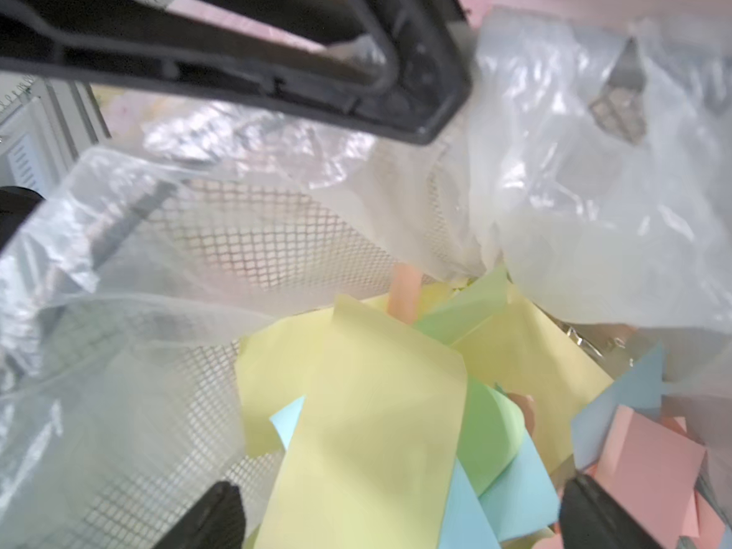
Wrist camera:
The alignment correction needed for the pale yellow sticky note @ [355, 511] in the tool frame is 1.3 centimeters left and 3.0 centimeters down.
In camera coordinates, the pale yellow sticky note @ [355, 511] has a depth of 12.5 centimeters.
